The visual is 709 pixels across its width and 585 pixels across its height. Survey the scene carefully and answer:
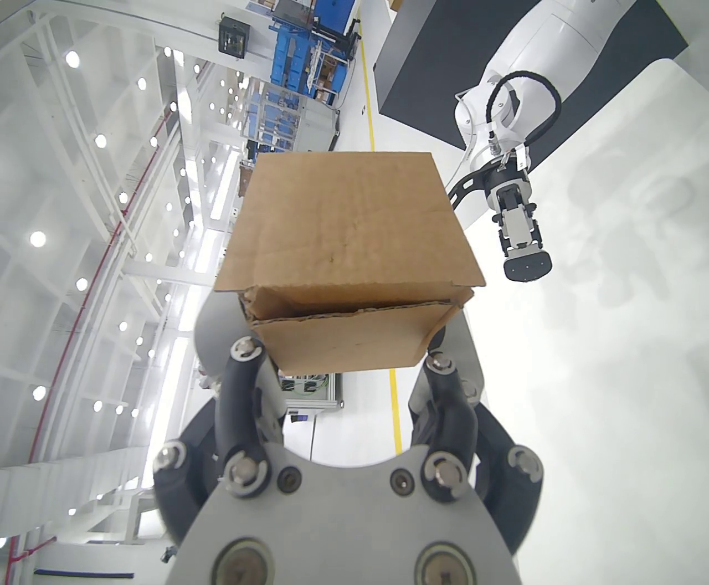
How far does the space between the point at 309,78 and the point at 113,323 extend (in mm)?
7740

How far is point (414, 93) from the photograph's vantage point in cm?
95.1

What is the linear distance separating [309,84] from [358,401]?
652.2 centimetres

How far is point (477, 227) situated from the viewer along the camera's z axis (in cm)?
76.4

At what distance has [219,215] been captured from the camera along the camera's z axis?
8395mm

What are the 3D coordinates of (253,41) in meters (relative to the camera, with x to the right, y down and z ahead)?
(-2.023, -5.587, 5.454)

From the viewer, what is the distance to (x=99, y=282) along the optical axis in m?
6.004

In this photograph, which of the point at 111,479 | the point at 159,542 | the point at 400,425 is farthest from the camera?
the point at 111,479

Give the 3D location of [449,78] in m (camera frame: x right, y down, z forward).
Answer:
(0.369, -0.776, 0.901)

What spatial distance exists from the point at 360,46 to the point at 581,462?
677.1 cm

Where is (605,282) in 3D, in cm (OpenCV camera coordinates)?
(46.9, -2.5, 45.2)

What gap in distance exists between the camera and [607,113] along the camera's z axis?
1.511ft

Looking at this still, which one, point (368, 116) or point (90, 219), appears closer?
point (368, 116)

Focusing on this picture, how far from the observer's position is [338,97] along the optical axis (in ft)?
19.469

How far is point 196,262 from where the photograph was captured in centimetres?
800.5

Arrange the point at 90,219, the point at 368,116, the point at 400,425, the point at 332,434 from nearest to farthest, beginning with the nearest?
the point at 400,425 < the point at 332,434 < the point at 368,116 < the point at 90,219

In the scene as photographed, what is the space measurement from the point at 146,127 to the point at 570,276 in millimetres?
9621

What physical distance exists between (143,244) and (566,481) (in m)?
9.249

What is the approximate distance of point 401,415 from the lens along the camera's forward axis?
2063 mm

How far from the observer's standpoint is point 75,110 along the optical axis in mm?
4728

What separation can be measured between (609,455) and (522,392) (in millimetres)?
186

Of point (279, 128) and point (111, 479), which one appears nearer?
point (279, 128)

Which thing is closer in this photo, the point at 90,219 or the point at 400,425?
the point at 400,425
